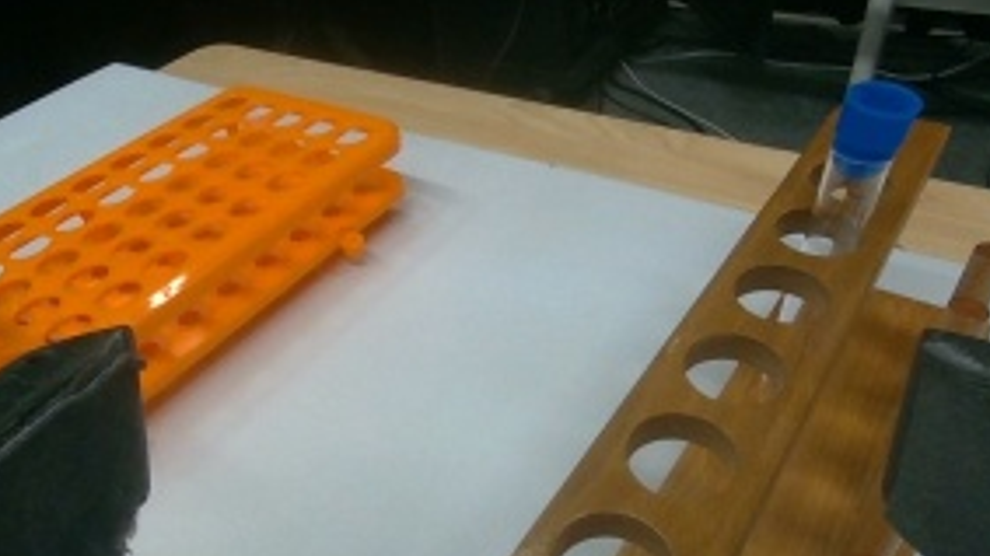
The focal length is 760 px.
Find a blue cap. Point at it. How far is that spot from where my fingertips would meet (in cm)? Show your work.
Where the fingertips would meet: pixel (495, 358), depth ≈ 11.2 cm
Blue cap: pixel (883, 103), depth ≈ 17.7 cm
Forward = object depth - fingertip depth = 17.7 - 11.2 = 6.5 cm
Right of the fingertips ≈ 9.6 cm
Down from the fingertips ≈ -5.6 cm
Straight-line distance = √(forward² + right² + down²) = √(6.5² + 9.6² + (-5.6)²) = 12.9 cm
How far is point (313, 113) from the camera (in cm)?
38.7
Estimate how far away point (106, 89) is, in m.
0.571
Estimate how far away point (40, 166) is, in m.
0.487
